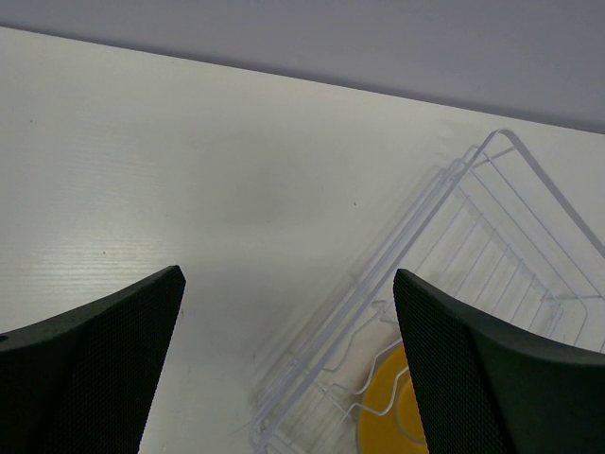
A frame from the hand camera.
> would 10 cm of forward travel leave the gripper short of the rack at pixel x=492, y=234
Yes.
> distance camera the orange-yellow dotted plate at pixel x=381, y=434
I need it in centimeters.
33.7 cm.
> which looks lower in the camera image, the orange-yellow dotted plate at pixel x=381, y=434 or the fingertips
The orange-yellow dotted plate at pixel x=381, y=434.
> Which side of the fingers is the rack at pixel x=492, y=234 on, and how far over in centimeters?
26.7 cm to the right.
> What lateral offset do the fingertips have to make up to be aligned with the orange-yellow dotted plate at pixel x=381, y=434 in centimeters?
8.0 cm to the right.
